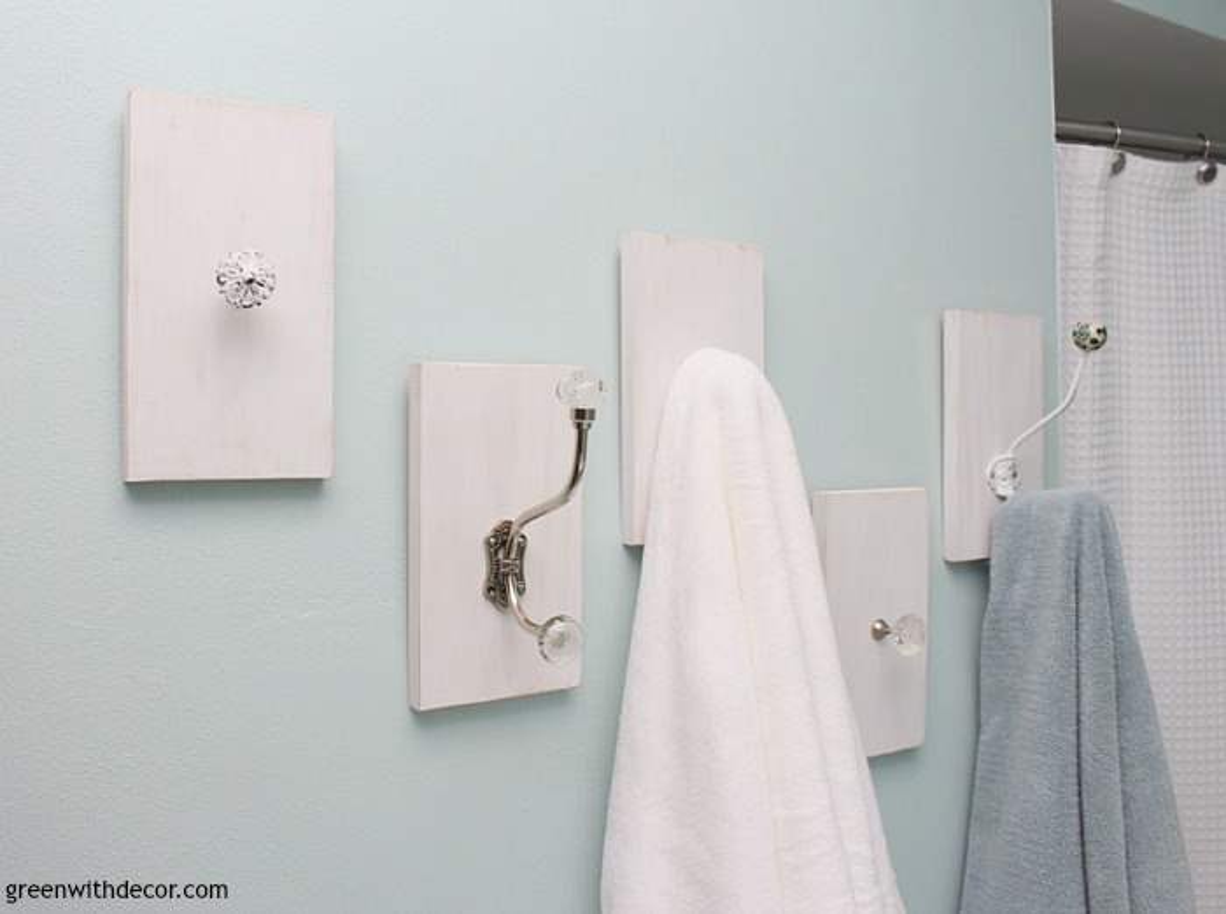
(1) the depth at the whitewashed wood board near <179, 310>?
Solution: 104 centimetres
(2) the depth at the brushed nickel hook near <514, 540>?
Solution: 114 centimetres
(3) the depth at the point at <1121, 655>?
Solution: 139 centimetres
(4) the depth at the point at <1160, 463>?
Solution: 162 centimetres
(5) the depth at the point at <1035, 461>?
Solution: 148 centimetres
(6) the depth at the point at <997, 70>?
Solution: 147 centimetres
